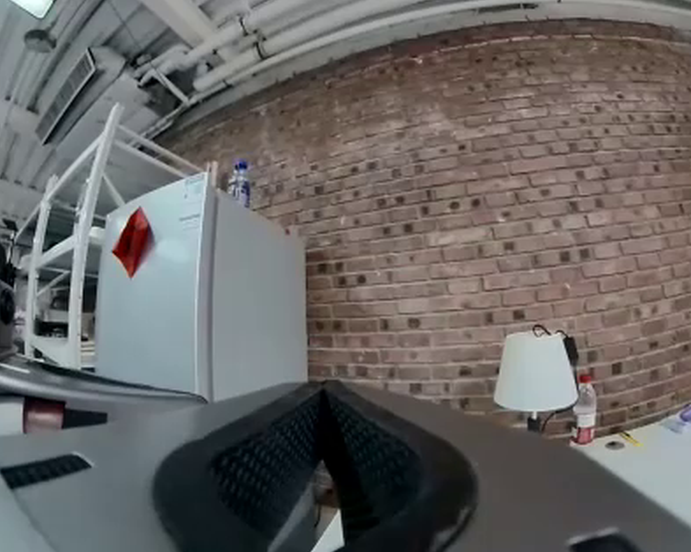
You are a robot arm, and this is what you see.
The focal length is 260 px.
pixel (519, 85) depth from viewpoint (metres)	0.872
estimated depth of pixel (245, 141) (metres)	1.299
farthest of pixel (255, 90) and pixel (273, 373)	pixel (255, 90)
